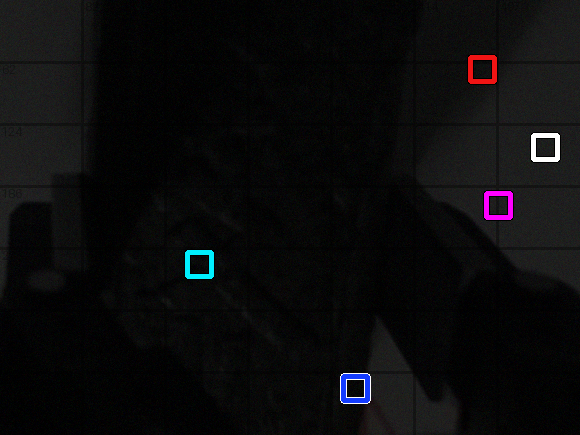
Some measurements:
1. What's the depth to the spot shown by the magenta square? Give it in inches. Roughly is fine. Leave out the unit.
8
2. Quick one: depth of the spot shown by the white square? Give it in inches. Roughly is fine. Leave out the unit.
8
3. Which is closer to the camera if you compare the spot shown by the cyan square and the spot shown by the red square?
spot shown by the cyan square
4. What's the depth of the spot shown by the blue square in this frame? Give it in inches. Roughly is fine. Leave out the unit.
7
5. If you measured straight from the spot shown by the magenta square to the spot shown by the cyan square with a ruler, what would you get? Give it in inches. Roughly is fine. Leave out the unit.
3
